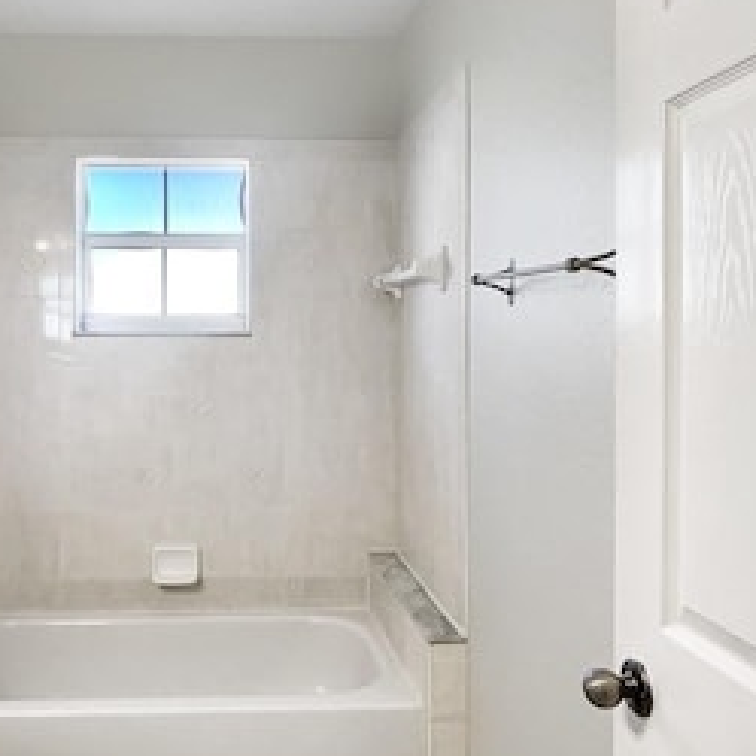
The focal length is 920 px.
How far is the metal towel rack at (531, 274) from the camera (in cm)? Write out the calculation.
Edge pixels: (472, 285), (616, 251)
Physical size ≈ 29.9 cm
Size in the image = √((616 - 472)² + (285 - 251)²) = 148 px
Distance = focal length × physical size / size in the image = 920 × 29.9 / 148 = 185.9 cm
